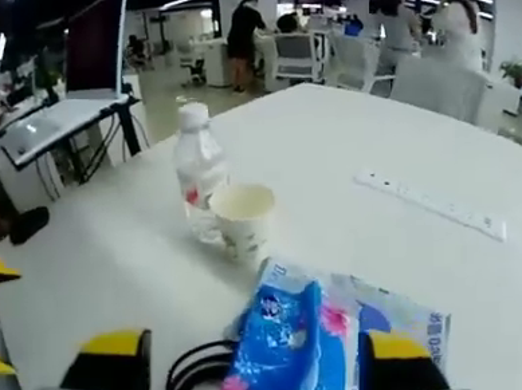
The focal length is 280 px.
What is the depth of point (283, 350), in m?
0.213
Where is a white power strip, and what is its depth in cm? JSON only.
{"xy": [489, 225], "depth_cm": 34.6}
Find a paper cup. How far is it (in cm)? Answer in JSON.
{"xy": [242, 207], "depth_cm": 30.3}
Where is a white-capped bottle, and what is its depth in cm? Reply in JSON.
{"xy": [200, 158], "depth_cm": 29.7}
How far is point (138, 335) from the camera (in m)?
0.097
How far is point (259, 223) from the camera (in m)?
0.288
